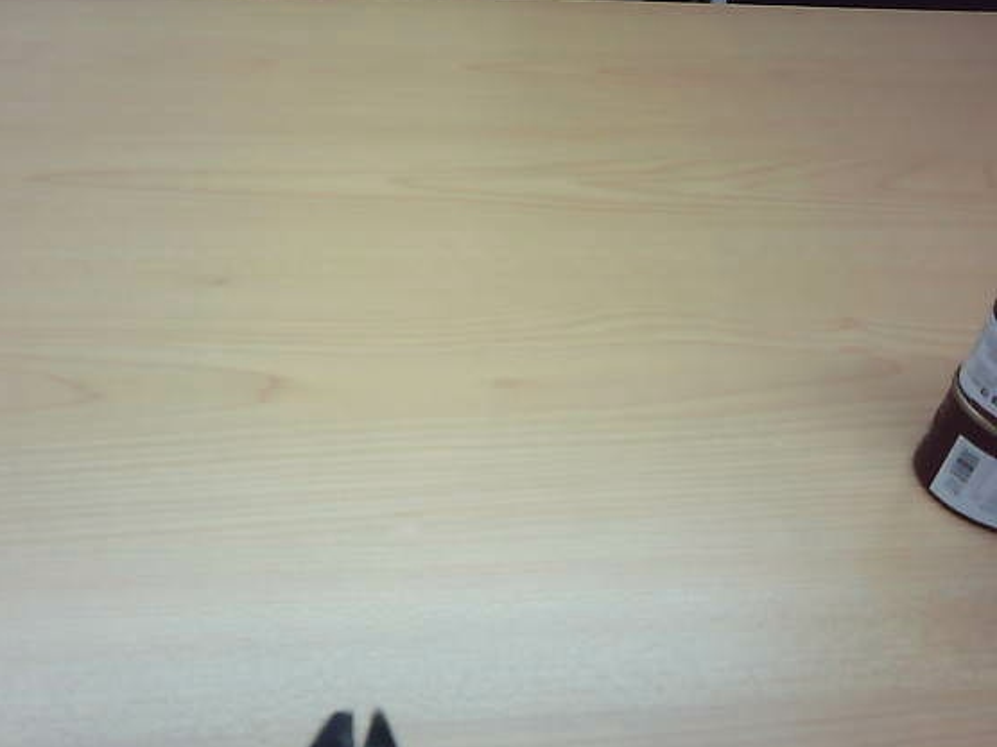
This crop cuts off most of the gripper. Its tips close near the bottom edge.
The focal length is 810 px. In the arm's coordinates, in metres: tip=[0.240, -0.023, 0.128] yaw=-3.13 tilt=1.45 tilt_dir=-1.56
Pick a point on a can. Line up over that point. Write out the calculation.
Can: at (954, 457)
Spot straight below the gripper: below the image
Error right in the image ~ 0.182 m
Error up in the image ~ 0.164 m
Image right, in the arm's axes = (cos(yaw), sin(yaw)) = (cos(-3.13), sin(-3.13)) = (-1.000, -0.012)
Image up, in the arm's axes = (-sin(yaw), cos(yaw)) = (0.012, -1.000)
Move = error right * image right + error up * image up = 0.182 * (-1.000, -0.012) + 0.164 * (0.012, -1.000) = (-0.180, -0.166) m
New position = tip + move = (0.240, -0.023) + (-0.180, -0.166) = (0.060, -0.189) m
Length of the move = sqrt((-0.180)**2 + (-0.166)**2) = 0.245 m
Lined up already (within 0.02 m)? 0.245 >= 0.02, so no
